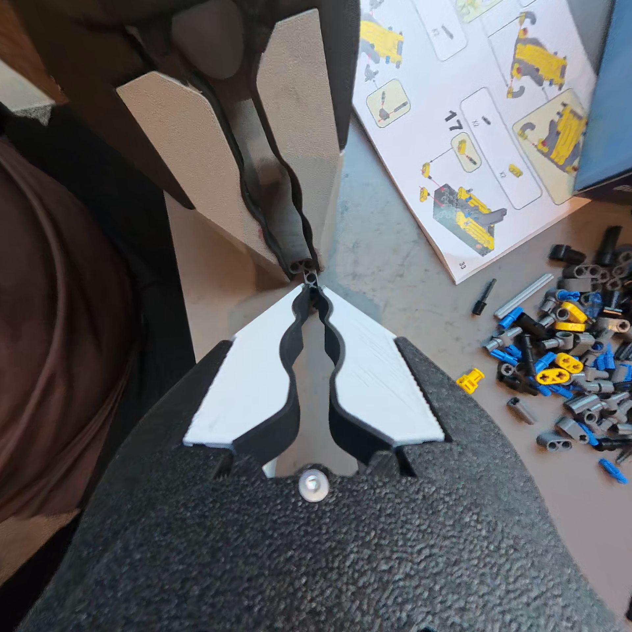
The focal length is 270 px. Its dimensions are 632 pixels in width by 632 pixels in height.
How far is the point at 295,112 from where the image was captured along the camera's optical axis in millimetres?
95

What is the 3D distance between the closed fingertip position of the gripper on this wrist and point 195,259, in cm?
7.6

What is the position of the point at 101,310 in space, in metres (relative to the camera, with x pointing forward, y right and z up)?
(0.226, -0.183, 0.005)

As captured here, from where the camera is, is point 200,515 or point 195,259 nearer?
point 200,515

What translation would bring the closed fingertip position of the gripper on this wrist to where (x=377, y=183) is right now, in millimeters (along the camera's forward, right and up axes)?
(6, 37, 65)

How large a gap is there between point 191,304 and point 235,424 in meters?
0.12

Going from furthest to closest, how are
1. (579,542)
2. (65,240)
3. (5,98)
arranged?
(5,98), (65,240), (579,542)

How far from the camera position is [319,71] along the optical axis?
0.293ft

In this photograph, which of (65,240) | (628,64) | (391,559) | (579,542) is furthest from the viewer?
(65,240)

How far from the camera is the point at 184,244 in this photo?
0.528 feet

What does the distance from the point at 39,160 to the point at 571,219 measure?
0.45 m

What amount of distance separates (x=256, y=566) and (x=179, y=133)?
12.1cm

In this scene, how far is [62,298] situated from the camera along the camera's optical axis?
0.19m

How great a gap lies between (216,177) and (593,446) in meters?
0.26

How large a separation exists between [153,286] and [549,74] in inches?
13.67

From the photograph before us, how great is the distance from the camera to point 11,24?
523 mm

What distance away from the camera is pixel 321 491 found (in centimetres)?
5.2

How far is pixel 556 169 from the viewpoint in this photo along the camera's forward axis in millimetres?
155

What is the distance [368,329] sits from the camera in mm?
102

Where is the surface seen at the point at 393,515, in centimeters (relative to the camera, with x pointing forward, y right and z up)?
(4.8, 1.4, -3.6)

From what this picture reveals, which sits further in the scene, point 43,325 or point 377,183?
point 43,325

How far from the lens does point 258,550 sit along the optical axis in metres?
0.04

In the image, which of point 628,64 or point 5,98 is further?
point 5,98

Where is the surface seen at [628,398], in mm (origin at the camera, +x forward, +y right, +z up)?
(160, 188, -50)

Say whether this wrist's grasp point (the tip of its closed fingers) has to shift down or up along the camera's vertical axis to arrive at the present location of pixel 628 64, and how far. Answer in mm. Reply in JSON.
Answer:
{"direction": "up", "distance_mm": 112}

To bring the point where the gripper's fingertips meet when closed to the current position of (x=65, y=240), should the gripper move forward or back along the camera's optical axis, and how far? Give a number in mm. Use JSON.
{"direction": "forward", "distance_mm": 54}

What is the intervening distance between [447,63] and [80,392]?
0.34 metres
